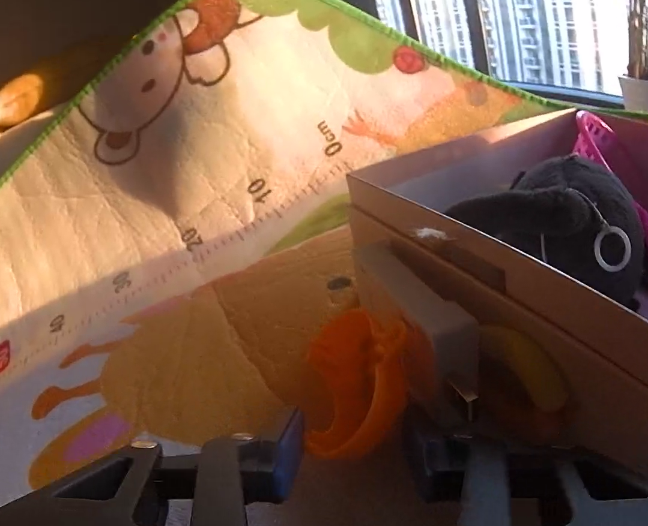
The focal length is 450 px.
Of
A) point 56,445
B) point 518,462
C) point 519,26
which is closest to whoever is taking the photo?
point 518,462

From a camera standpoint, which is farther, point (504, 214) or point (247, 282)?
point (247, 282)

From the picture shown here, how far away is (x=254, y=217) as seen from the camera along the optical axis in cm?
51.8

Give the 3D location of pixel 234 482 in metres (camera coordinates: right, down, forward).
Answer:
(-0.018, 0.041, 0.077)

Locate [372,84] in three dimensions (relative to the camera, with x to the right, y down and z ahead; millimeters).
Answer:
(57, -223, 525)

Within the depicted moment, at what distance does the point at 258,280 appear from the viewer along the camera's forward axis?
29.5 cm

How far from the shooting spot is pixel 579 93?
2.04 meters

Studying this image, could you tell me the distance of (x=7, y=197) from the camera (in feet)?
1.70

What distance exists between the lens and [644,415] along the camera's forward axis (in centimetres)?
9.1

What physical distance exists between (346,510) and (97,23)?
126.6 cm

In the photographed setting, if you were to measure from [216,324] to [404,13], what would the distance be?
11.074 feet

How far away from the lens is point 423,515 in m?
0.13

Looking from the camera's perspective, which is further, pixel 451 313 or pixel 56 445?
pixel 56 445

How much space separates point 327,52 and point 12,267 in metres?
0.50

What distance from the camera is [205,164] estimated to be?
509mm

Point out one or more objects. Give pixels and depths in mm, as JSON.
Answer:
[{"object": "box", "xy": [540, 367], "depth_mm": 123}, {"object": "orange toy", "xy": [355, 385], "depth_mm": 160}, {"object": "mat", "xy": [121, 224], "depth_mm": 524}]

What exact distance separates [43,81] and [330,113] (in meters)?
0.79

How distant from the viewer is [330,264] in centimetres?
28.9
